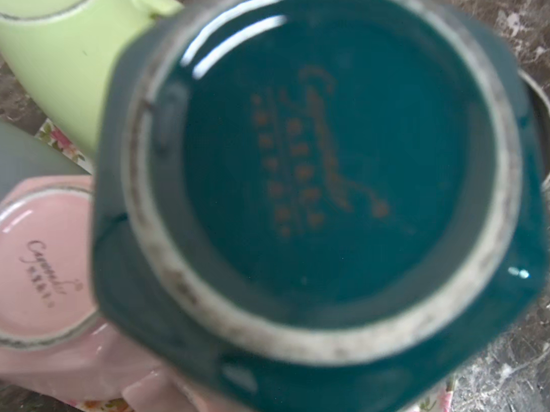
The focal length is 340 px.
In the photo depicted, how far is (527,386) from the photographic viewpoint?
0.181 metres

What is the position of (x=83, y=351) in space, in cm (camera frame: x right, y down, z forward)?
(-5.4, 3.9, 10.2)

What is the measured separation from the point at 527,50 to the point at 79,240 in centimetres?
34.5

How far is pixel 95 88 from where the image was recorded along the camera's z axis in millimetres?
183

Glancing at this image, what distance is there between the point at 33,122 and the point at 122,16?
14.8cm

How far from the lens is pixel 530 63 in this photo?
0.266 meters

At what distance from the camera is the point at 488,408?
0.180 meters

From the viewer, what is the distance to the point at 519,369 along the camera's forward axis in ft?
0.608

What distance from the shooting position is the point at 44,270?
0.367 feet

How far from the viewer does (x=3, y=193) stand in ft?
0.496

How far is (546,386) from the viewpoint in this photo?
18.0cm

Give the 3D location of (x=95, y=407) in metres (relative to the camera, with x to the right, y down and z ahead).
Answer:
(-0.092, 0.099, 0.186)

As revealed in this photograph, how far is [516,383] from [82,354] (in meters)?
0.224

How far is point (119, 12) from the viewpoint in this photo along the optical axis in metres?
0.175

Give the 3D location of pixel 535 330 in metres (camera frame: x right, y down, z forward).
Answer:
(0.166, 0.074, 0.192)
